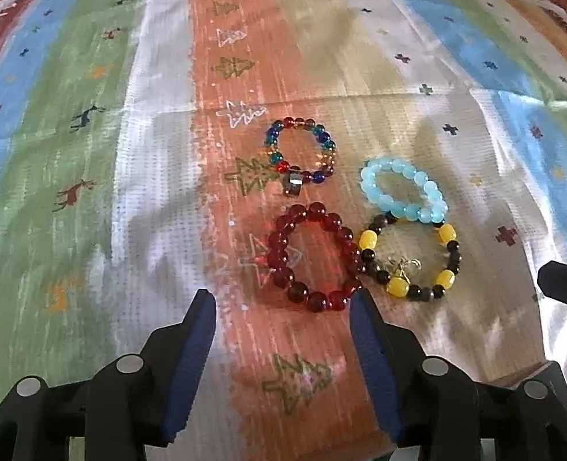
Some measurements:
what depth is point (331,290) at 22.3 cm.
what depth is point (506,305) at 21.8 cm.
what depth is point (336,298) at 21.7 cm.
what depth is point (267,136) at 28.1 cm.
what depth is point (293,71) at 32.4 cm.
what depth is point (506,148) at 29.9 cm.
